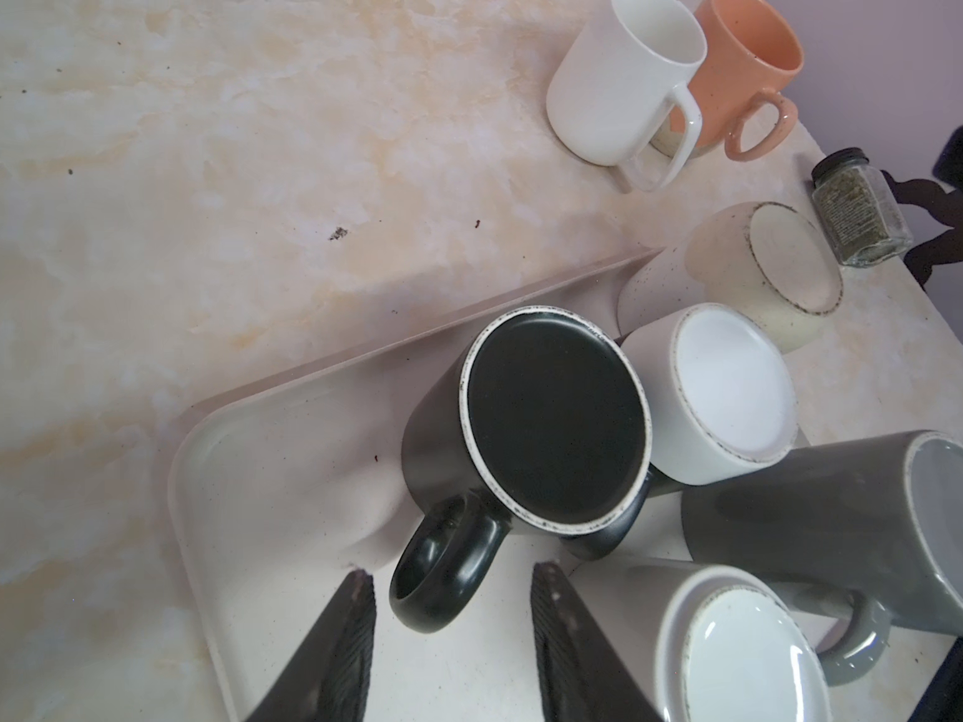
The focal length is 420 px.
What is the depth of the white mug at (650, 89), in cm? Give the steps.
True size ≈ 10.6 cm
Edges: (570, 48), (701, 116)
Size in pixels = √((701 - 570)² + (116 - 48)²) = 148 px
Distance from the camera = focal length · true size / size in pixels = 420 · 10.6 / 148 = 30.1 cm
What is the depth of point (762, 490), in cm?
22.7
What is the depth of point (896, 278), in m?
0.44
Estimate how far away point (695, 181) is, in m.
0.40
